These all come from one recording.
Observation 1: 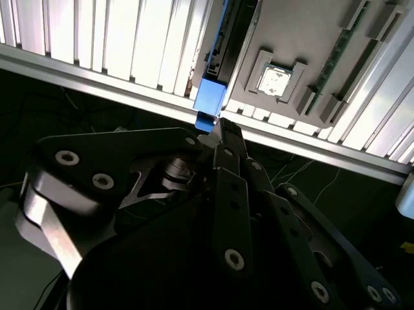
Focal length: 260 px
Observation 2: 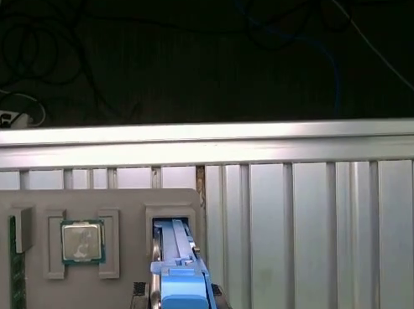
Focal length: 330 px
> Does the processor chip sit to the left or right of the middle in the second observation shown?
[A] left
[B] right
A
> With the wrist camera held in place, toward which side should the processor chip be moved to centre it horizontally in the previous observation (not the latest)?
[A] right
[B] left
B
